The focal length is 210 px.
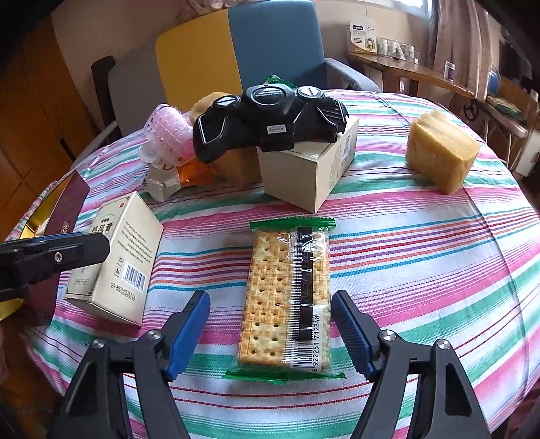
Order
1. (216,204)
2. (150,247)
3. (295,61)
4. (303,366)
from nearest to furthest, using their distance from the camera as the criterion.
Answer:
(303,366)
(150,247)
(216,204)
(295,61)

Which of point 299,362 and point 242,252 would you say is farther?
point 242,252

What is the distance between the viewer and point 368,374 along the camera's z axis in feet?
0.19

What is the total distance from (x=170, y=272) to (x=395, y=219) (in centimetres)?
18.3

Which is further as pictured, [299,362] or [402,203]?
[402,203]

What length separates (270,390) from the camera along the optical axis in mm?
91

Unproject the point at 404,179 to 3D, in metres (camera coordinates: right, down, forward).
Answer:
(0.132, -0.057, 0.167)

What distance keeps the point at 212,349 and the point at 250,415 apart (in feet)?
0.15

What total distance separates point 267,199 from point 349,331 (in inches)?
4.96

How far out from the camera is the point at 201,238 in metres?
0.16

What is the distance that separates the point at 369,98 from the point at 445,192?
10.10 inches

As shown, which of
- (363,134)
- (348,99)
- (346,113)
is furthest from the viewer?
(348,99)

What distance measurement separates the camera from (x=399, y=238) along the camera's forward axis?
133 mm

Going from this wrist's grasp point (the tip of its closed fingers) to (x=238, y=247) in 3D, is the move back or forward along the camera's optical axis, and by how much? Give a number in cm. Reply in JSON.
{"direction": "forward", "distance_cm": 2.2}

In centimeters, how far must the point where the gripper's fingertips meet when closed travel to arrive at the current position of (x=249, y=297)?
2.3

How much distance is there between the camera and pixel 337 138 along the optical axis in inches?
5.25

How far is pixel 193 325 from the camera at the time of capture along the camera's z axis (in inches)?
3.47

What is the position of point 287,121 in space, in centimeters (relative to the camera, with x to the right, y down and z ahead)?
(1.2, -7.5, 11.9)

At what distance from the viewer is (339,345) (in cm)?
10.1

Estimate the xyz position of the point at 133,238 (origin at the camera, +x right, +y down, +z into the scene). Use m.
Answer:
(-0.101, 0.001, 0.130)

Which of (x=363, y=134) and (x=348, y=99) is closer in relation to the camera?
(x=363, y=134)

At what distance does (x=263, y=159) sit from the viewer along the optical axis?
14.8cm

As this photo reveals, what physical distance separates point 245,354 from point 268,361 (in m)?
0.01

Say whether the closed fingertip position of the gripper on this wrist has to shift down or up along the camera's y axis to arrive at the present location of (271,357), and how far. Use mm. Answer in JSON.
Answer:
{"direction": "down", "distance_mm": 21}

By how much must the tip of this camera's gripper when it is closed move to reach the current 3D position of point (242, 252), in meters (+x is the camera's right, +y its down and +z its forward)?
(-0.021, -0.026, 0.019)

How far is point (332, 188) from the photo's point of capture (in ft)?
0.56

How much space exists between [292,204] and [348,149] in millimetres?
73
